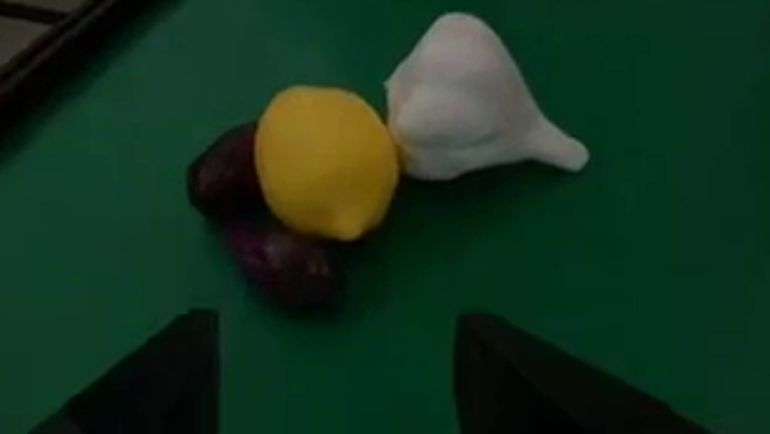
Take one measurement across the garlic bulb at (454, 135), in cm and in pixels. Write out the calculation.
Physical span ≈ 5.3 cm
Edge pixels: (406, 174), (523, 82)
Span in pixels = sqrt((523 - 406)^2 + (174 - 82)^2) = 149 px
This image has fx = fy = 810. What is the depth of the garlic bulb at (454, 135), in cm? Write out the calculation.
Distance from the camera = focal length * physical span / span in pixels = 810 * 5.3 / 149 = 28.8 cm
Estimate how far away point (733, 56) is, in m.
0.336
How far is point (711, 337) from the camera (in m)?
0.244
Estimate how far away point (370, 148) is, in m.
0.276
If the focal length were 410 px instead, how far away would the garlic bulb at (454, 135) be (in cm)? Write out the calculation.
Distance from the camera = focal length * physical span / span in pixels = 410 * 5.3 / 149 = 14.6 cm
